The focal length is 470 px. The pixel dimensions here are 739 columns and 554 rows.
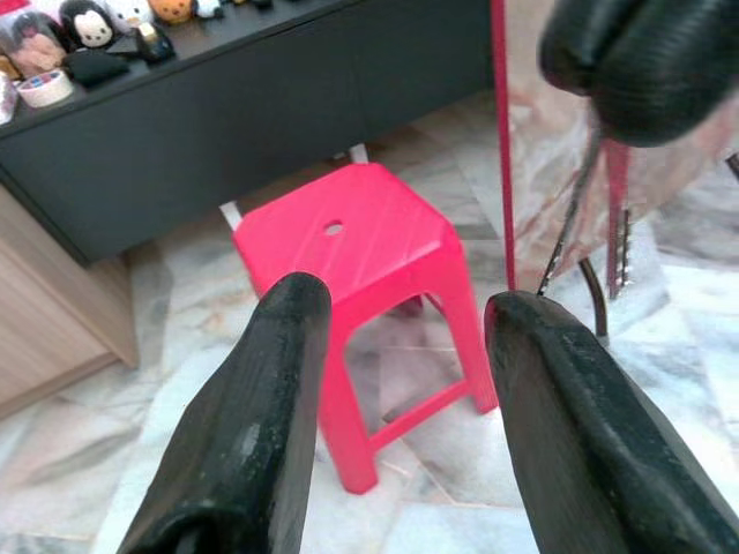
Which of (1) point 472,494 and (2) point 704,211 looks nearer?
(1) point 472,494

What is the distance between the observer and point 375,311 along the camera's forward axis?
615 mm

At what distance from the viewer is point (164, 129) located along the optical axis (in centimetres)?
99.9

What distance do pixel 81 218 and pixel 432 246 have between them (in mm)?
844

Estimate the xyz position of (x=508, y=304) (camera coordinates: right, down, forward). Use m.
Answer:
(0.027, 0.006, 0.095)

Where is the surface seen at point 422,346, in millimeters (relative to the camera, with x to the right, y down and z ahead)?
(109, 157, 1035)

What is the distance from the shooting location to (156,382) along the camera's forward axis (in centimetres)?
111.0

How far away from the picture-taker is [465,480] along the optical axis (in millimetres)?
829

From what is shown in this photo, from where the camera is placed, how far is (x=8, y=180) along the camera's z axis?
0.93 m

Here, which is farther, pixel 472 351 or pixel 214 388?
pixel 472 351

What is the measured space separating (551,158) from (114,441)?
3.393 feet

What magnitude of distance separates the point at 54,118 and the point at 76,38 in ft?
1.09

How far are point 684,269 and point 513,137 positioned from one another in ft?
2.38

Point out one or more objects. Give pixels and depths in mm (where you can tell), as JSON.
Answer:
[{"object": "keys", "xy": [617, 221]}, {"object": "red stool", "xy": [346, 231], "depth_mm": 663}]

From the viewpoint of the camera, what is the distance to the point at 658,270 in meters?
1.05

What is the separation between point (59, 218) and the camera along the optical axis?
1.01 m

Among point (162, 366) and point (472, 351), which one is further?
point (162, 366)

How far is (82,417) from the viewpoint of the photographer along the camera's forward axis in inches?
42.50
